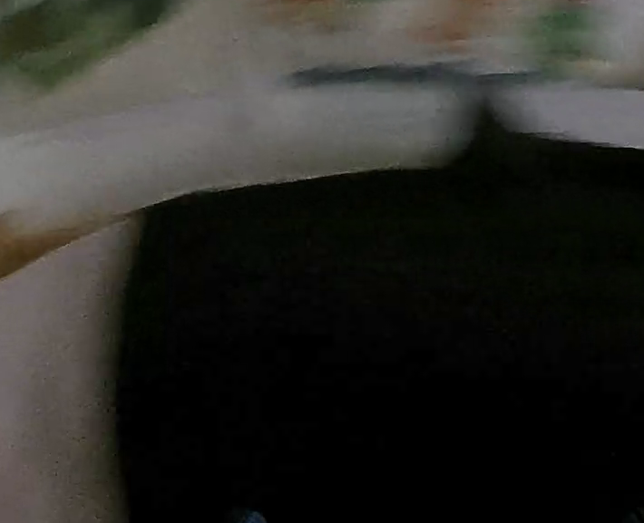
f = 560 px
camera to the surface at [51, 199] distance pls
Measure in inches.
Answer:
About 21.4 in.
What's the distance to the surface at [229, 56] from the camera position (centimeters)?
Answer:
About 44.9 cm.
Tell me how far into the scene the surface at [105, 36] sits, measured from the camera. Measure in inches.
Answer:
About 17.9 in.
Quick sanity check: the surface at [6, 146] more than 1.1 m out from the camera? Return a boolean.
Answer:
False
